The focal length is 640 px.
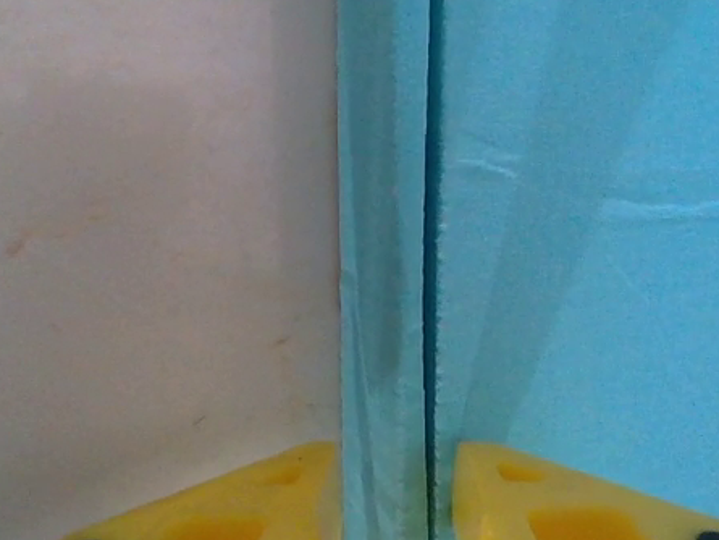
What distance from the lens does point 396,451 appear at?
4.03 inches

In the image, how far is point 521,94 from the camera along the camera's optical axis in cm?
11.1

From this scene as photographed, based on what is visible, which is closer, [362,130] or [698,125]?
[362,130]

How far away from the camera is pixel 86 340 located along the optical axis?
9.6cm

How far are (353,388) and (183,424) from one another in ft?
0.09

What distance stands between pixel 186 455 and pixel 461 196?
62 millimetres

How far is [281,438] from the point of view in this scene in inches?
4.36

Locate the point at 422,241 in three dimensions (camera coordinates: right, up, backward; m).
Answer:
(0.010, 0.005, -0.104)

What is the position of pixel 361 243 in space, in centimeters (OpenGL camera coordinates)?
(0.0, 0.4, -10.3)

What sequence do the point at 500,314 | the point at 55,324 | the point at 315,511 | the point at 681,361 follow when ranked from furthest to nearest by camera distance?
the point at 681,361
the point at 500,314
the point at 55,324
the point at 315,511

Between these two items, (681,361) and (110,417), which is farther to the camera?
(681,361)

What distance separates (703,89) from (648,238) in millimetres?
34

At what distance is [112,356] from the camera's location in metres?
0.10

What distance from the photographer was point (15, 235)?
0.09 meters

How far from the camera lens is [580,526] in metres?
0.07

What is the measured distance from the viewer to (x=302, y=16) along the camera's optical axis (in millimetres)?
100

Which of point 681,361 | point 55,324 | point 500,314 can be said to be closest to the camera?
point 55,324

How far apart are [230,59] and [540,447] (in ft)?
0.30

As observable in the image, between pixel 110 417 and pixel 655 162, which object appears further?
pixel 655 162

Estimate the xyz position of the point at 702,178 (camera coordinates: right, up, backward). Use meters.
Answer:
(0.075, 0.020, -0.134)

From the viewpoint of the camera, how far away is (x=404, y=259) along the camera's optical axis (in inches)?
3.88

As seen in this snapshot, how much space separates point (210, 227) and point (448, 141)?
0.137 ft

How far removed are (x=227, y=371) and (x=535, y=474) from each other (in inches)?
2.02
